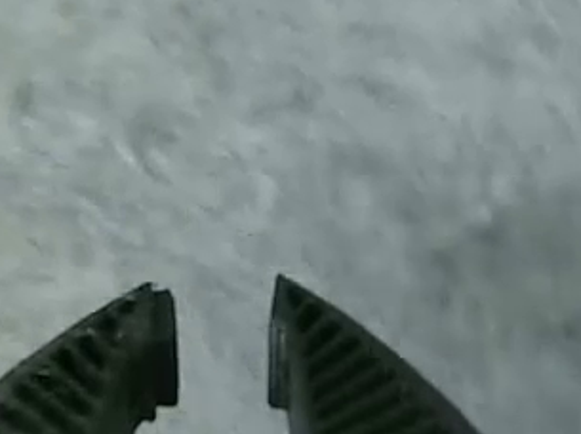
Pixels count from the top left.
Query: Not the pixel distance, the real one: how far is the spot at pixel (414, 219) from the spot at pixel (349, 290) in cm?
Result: 2.5 cm
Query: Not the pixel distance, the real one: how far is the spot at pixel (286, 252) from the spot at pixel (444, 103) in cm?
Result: 5.9 cm
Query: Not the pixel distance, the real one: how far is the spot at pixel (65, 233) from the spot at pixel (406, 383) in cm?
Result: 13.5 cm
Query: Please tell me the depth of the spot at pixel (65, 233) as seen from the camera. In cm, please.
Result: 22.3 cm
